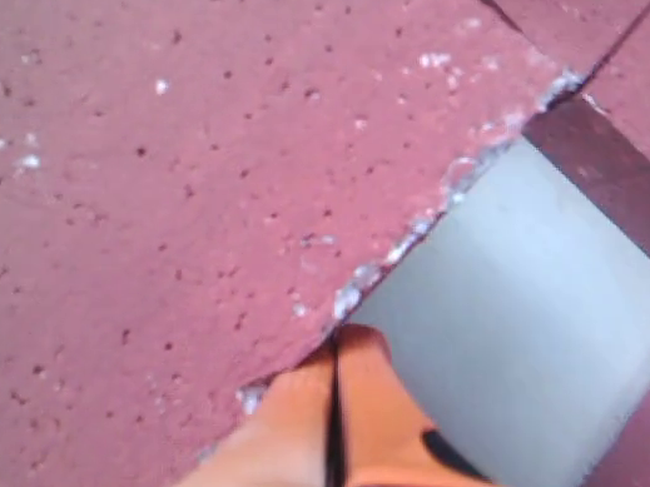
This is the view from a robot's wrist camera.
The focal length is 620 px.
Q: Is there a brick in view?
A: yes
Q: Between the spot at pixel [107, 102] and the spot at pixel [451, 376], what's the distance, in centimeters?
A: 13.7
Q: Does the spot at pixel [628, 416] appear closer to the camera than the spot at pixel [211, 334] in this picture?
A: no
